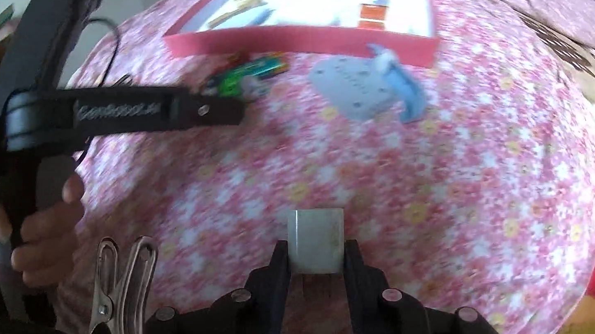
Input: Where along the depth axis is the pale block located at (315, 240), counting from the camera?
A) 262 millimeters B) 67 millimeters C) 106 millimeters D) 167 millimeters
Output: C)
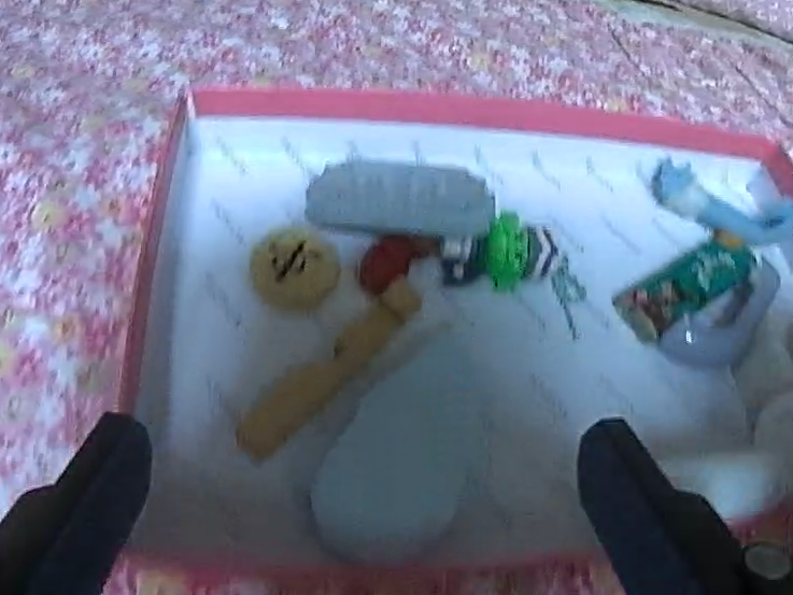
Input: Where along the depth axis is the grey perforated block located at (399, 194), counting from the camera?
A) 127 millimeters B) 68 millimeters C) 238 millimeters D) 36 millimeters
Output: C)
